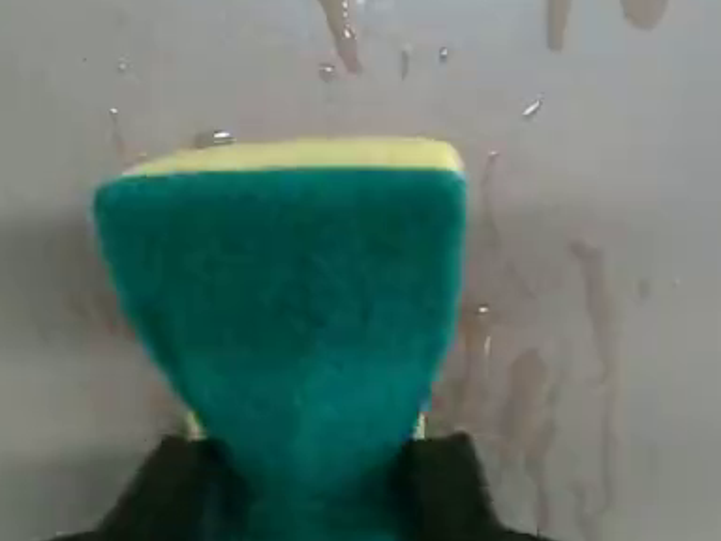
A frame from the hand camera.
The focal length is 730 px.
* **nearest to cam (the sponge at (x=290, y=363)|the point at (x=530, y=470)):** the sponge at (x=290, y=363)
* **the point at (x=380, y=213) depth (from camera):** 0.122 m
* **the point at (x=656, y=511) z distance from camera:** 0.182 m
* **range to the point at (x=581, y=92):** 0.159 m
